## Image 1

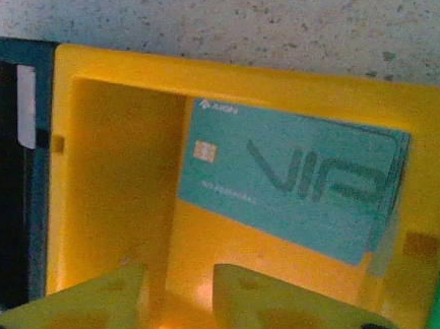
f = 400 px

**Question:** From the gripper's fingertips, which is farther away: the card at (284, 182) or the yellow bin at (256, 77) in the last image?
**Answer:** The card.

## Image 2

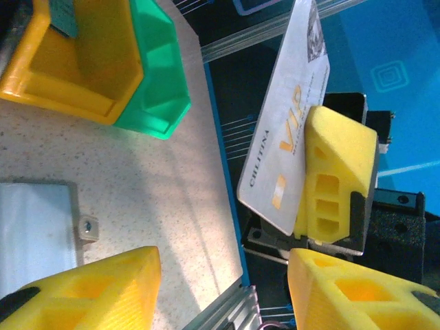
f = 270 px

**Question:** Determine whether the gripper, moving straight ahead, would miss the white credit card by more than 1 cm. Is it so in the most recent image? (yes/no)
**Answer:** Yes.

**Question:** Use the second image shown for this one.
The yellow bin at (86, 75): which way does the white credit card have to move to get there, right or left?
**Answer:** Left.

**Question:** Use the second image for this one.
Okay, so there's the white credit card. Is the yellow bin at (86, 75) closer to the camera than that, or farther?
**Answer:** Farther.

